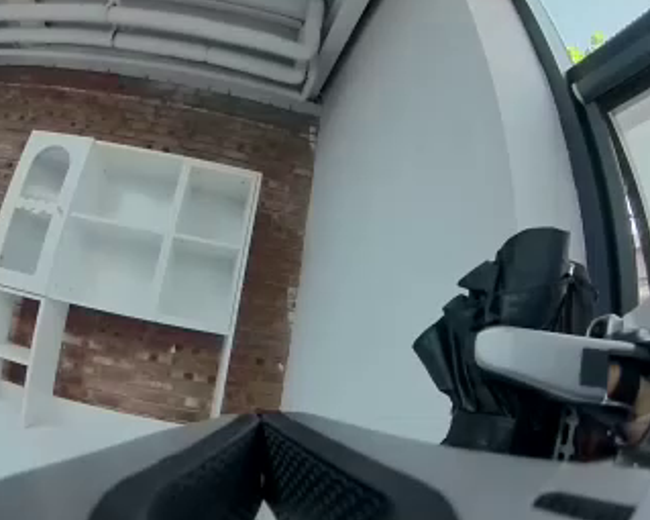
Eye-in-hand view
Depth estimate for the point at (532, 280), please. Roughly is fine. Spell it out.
Eighteen centimetres.
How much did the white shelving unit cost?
I can't tell its price from the photo.
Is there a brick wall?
Yes, there is.
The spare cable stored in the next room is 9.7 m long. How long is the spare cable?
9.7 m
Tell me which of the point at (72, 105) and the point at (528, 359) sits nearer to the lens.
The point at (528, 359).
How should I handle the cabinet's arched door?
Gently, without forcing it.
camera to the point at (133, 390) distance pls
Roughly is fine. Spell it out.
One hundred eleven centimetres.
